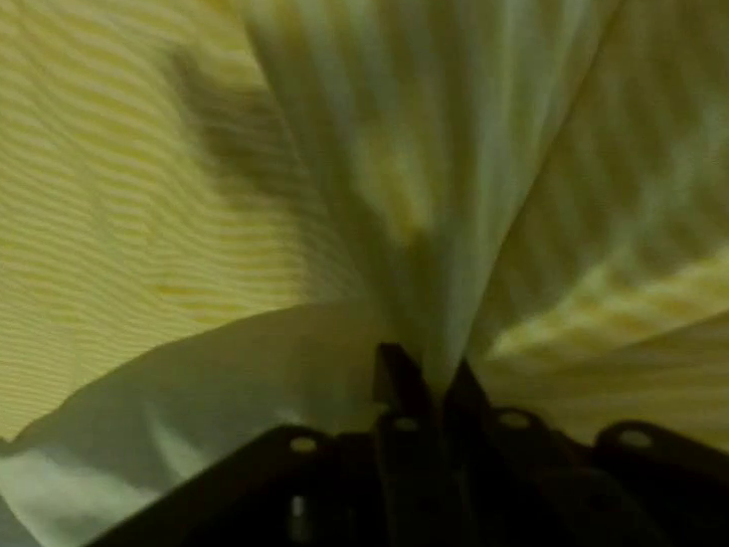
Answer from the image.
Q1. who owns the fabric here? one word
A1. Unknown

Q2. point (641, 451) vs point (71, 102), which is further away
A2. Point (71, 102)

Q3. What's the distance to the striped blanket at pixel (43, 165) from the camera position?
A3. 10.2 inches

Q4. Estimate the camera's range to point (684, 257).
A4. 7.7 inches

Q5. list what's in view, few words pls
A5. yellow and white striped fabric, plain pale fabric, black gripper

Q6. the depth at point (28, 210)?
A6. 11.1 inches

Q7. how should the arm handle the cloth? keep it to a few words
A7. grip firmly, lift slowly, avoid snagging

